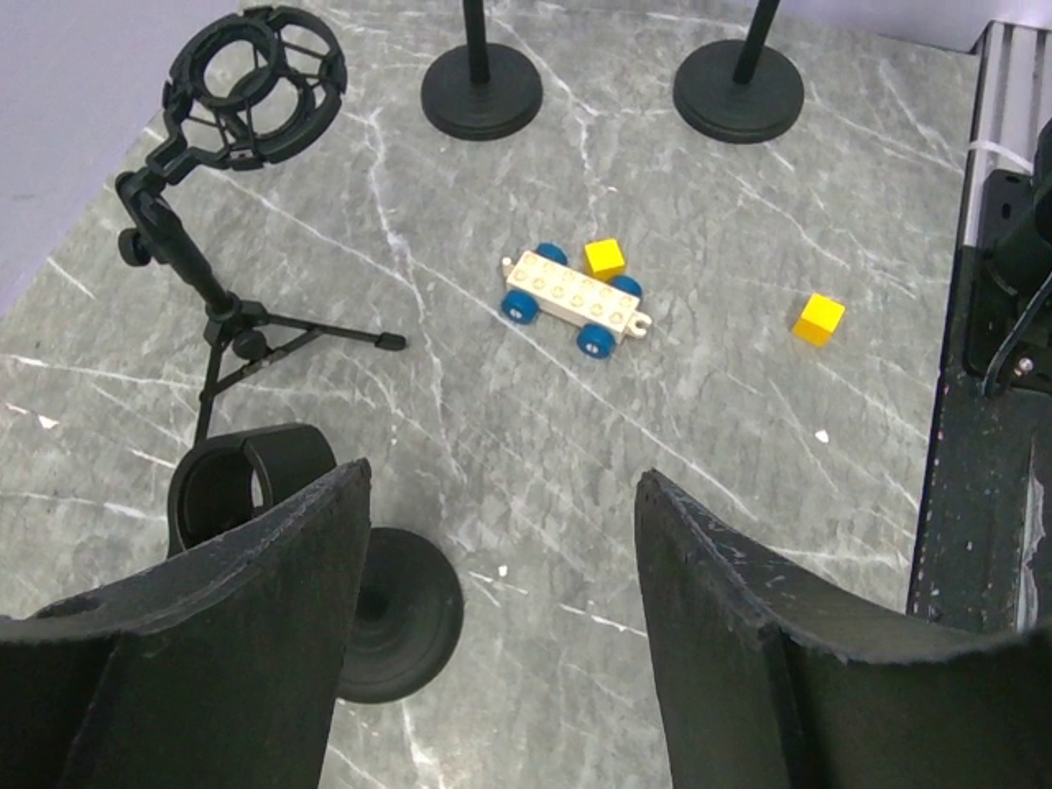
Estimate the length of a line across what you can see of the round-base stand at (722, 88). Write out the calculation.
Real size ~ 11.2 cm
Opposite edges: (676, 78), (801, 107)
Size in the image = sqrt((801 - 676)**2 + (107 - 78)**2) = 128 px
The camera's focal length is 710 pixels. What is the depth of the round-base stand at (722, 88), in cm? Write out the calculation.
Distance from the camera = focal length * real size / size in the image = 710 * 11.2 / 128 = 62.1 cm
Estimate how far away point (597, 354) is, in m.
0.527
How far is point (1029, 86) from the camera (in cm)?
63.5
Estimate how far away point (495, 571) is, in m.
0.472
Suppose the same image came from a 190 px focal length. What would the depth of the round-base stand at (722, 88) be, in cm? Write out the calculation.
Distance from the camera = focal length * real size / size in the image = 190 * 11.2 / 128 = 16.6 cm
